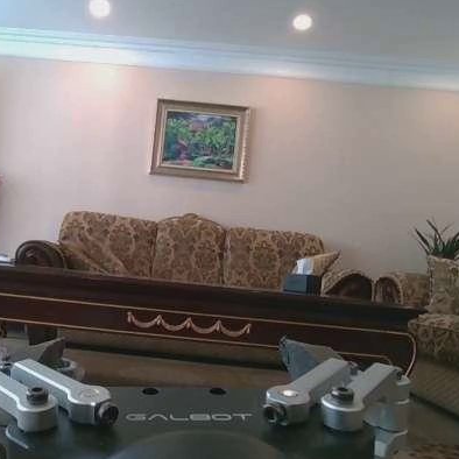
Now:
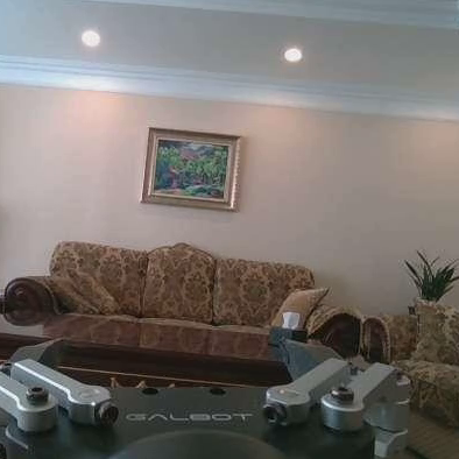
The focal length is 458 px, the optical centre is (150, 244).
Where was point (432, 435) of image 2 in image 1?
[447, 381]
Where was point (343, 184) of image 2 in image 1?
[352, 155]
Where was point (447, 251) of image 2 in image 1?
[457, 222]
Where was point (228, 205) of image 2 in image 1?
[237, 176]
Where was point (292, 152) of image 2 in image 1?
[301, 122]
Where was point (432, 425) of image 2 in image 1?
[447, 372]
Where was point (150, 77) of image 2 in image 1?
[159, 49]
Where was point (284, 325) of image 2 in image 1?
[298, 272]
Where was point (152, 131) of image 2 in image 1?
[160, 102]
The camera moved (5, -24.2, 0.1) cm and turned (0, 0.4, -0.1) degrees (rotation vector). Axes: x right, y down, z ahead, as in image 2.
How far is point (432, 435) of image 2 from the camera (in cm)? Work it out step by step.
Same point in image 1: (447, 381)
Lens distortion: too large to triangulate
Depth by eye ≈ 205.9 cm
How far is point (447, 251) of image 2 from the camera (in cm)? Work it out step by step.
Same point in image 1: (457, 222)
Lens distortion: too large to triangulate
Depth by eye ≈ 373.2 cm
